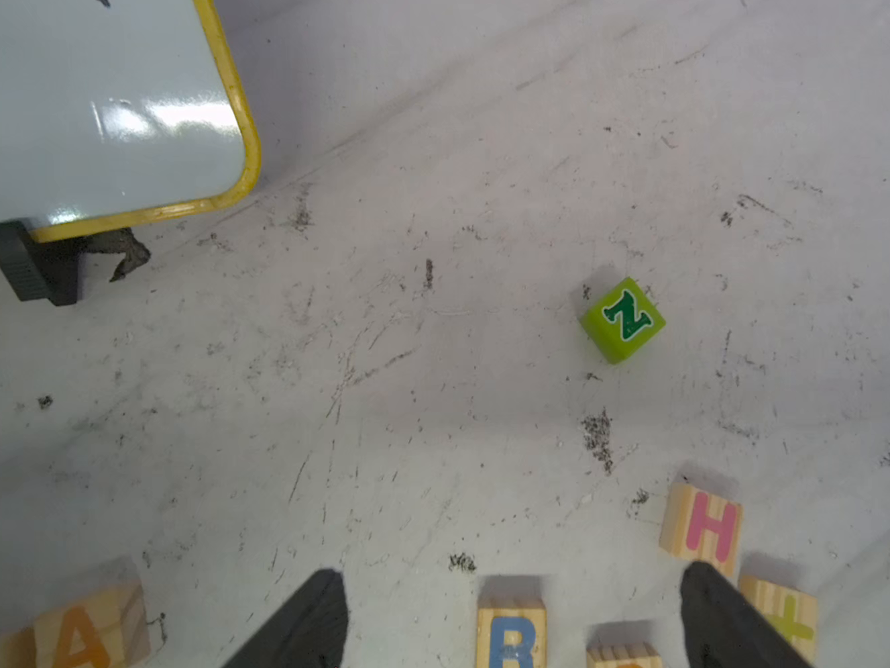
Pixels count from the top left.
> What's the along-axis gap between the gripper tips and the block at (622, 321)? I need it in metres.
0.138m more.
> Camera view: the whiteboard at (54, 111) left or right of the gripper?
Easy: left.
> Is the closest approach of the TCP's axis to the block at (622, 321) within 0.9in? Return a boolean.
false
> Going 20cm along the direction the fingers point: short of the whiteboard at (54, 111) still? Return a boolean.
false
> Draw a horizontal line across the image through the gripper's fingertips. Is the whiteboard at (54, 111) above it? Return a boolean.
True.
